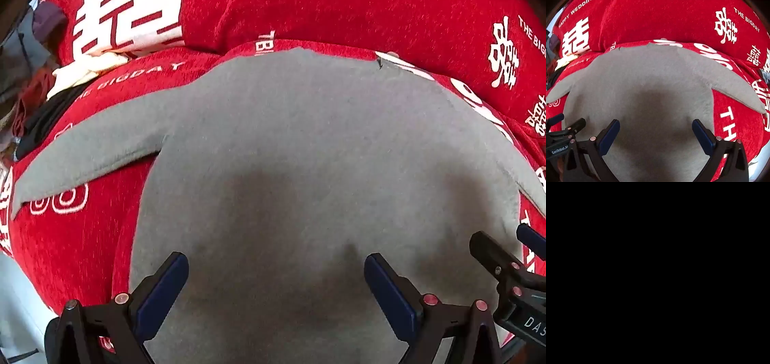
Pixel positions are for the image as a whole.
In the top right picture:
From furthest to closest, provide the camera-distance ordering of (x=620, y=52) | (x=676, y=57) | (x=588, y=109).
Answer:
(x=620, y=52) > (x=676, y=57) > (x=588, y=109)

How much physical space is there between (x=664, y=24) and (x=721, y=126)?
389 mm

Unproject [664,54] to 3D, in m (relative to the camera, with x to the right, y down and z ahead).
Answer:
(0.026, -0.122, 0.238)

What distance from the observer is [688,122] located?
0.418 ft

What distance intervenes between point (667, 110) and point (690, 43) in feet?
1.129

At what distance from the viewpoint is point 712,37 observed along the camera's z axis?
0.875 ft

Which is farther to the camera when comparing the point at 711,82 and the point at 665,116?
the point at 711,82

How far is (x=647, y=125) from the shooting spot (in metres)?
0.132

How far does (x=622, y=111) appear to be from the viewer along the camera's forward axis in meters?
0.145

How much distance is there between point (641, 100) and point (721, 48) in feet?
1.539

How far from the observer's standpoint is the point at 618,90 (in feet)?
0.550

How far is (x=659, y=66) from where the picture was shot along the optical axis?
0.662 ft

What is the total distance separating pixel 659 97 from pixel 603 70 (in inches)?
7.34

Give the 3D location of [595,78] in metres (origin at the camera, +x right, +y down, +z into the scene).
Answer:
(-0.168, -0.046, 0.194)

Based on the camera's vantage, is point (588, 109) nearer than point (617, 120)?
No

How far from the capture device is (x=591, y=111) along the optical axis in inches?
5.83

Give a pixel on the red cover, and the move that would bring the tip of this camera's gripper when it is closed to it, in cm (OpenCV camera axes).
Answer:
(658, 20), offset (0.7, -33.8, 12.4)

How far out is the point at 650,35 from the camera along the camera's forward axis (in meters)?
0.317
